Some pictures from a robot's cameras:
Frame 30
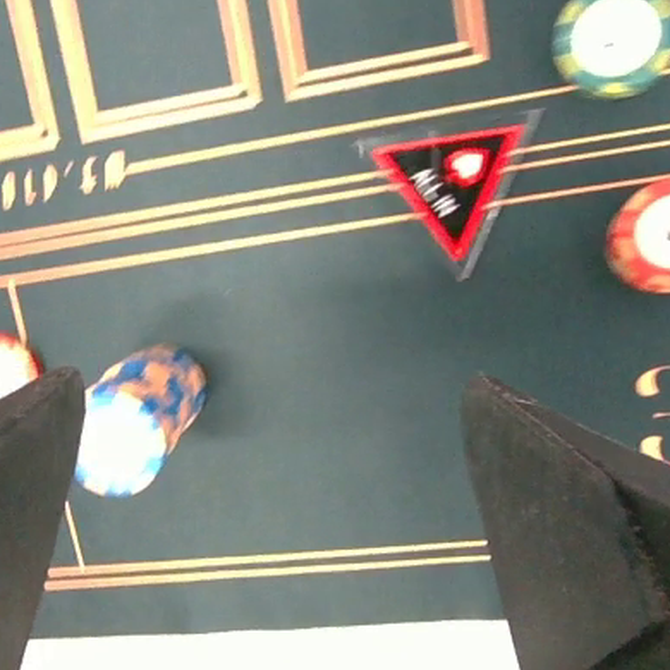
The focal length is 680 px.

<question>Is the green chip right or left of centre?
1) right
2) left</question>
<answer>1)</answer>
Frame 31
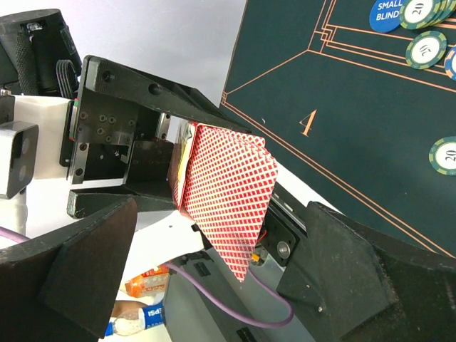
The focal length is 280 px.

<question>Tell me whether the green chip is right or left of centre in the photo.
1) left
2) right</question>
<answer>2)</answer>
